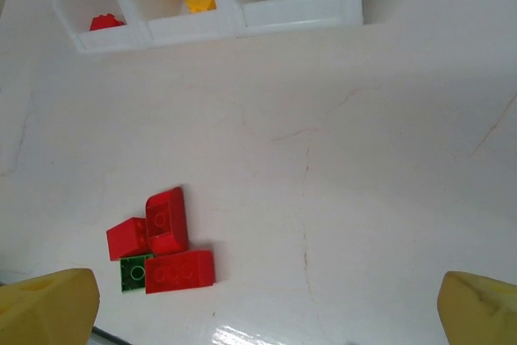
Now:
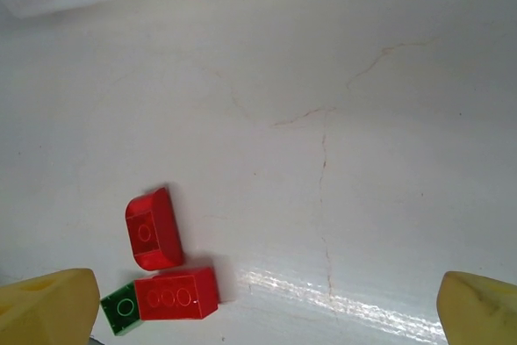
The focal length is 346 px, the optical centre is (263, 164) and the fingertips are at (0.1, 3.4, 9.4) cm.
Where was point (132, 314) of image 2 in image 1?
[141, 280]
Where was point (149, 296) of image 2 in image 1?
[156, 273]
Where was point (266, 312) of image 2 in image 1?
[252, 286]
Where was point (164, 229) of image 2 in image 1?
[176, 218]
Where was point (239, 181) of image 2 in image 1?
[240, 182]
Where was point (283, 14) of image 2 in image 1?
[285, 65]
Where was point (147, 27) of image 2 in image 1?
[182, 69]
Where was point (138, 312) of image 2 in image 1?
[145, 284]
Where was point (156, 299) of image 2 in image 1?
[162, 275]
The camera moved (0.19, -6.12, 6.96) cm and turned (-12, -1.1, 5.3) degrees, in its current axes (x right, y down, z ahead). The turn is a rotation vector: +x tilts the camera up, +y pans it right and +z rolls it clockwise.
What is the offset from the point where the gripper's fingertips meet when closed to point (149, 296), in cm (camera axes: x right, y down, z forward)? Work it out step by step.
Same point in image 1: (156, 273)
Lens distortion: small
Corrected for the turn = (156, 273) rotated by (12, 1.1, -5.3) degrees = (175, 205)
Parallax in y = 205 - 296 = -91 px
Pixels from centre = 205 - 164 = 41 px
Depth = (focal length * move down - pixels from centre * move ahead) / parallax = (346 * (-6.12) - 41 * 6.96) / (-91) = (-2117.52 - 285.36) / (-91) = -2402.88 / (-91) = 26.4 cm
Right of the camera ≈ -8.8 cm
Down from the camera ≈ 10.2 cm
Offset = (right, down, depth) - fingertips = (-8.8, 10.2, 26.4) - (0.1, 3.4, 9.4) = (-8.9, 6.8, 17.0) cm
Between the fingers? no
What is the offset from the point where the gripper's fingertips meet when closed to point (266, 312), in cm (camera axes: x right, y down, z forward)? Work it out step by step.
Same point in image 1: (252, 286)
Lens distortion: small
Corrected for the turn = (252, 286) rotated by (12, 1.1, -5.3) degrees = (267, 209)
Parallax in y = 209 - 312 = -103 px
Pixels from centre = 209 - 164 = 45 px
Depth = (focal length * move down - pixels from centre * move ahead) / parallax = (346 * (-6.12) - 45 * 6.96) / (-103) = (-2117.52 - 313.2) / (-103) = -2430.72 / (-103) = 23.6 cm
Right of the camera = (x - centre x) * depth / focal length = (266 - 263) * 23.6 / 346 = 0.2 cm
Down from the camera = (y - centre y) * depth / focal length = (312 - 164) * 23.6 / 346 = 10.1 cm
Offset = (right, down, depth) - fingertips = (0.2, 10.1, 23.6) - (0.1, 3.4, 9.4) = (0.1, 6.7, 14.2) cm
Between the fingers? no
